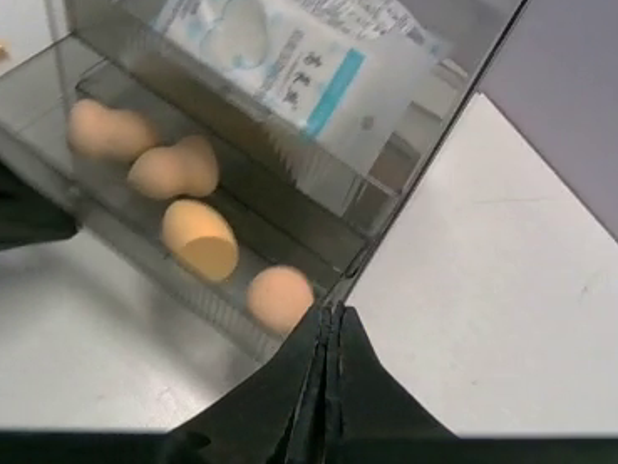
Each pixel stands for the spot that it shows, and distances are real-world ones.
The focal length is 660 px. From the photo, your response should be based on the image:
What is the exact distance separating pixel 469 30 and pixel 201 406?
11.93 inches

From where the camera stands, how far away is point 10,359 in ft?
1.408

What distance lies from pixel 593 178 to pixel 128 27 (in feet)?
1.362

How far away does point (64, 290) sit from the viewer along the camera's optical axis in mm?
459

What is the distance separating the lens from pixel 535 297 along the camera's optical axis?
0.536m

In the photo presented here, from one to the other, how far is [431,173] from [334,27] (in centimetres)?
23.1

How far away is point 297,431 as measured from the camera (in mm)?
81

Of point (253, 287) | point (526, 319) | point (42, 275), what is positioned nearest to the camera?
point (253, 287)

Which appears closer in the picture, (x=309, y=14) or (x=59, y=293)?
(x=309, y=14)

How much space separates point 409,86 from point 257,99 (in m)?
0.091

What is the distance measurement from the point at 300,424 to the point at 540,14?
1.815 feet

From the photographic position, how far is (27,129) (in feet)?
1.400

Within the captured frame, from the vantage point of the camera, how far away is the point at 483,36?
0.434 meters

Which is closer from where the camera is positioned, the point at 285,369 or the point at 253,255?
the point at 285,369

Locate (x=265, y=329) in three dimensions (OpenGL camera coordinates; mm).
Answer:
(-24, -55, -371)

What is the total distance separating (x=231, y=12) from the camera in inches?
15.31

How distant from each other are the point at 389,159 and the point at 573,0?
0.258m

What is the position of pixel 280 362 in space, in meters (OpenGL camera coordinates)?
(-0.005, -0.021, -0.107)

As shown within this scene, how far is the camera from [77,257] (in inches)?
18.66

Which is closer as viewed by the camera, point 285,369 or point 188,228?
point 285,369

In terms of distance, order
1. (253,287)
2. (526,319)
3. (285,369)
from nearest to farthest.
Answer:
1. (285,369)
2. (253,287)
3. (526,319)

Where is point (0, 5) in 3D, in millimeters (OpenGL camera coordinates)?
(-258, 190, -573)

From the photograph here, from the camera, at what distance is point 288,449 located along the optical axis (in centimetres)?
7.3
